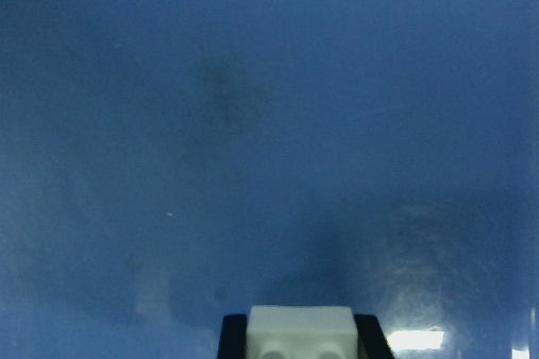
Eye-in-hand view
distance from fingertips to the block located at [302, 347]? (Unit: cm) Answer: roughly 1.3cm
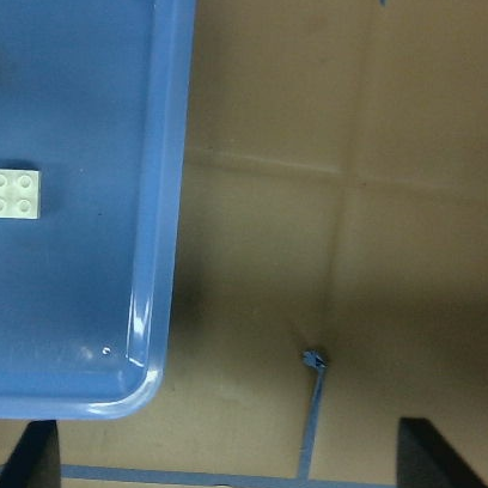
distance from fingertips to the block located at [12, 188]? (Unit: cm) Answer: roughly 27.6cm
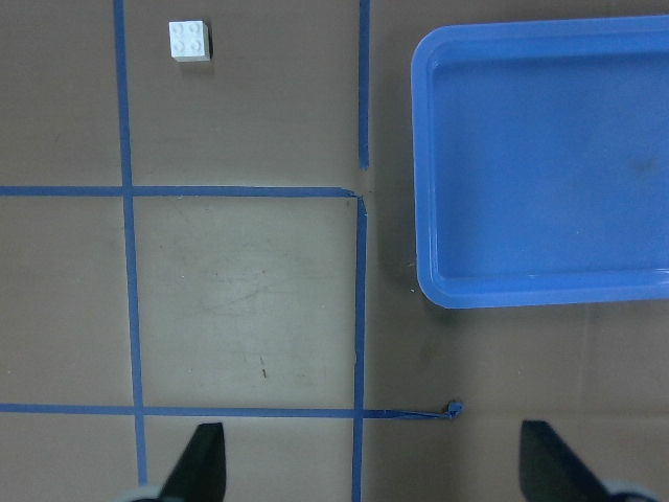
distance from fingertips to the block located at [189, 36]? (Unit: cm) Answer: roughly 43.0cm
